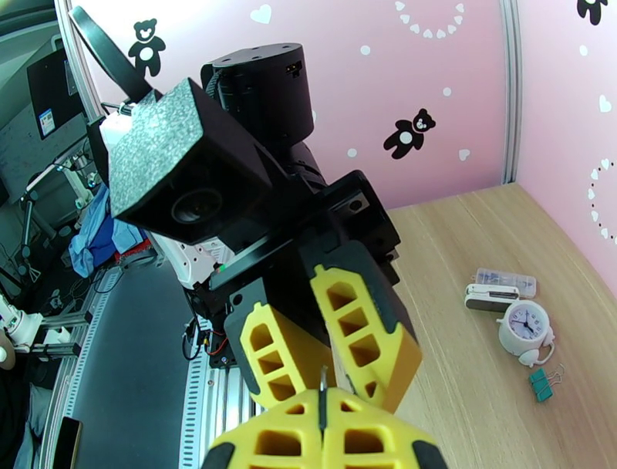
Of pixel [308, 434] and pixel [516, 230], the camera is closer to pixel [308, 434].
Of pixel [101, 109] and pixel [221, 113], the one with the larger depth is pixel [101, 109].
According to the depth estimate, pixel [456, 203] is 29.7 inches from the camera.
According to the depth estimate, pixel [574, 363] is 14.8 inches from the camera.
